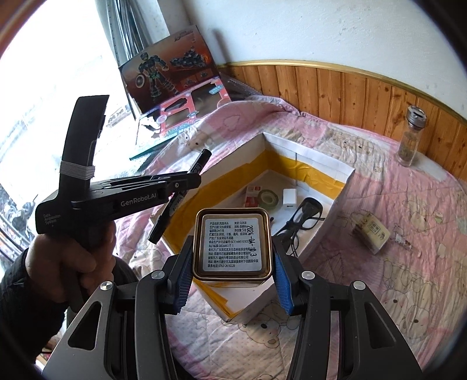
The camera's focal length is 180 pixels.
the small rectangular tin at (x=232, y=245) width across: 4.7 cm
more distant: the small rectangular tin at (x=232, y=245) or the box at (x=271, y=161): the box
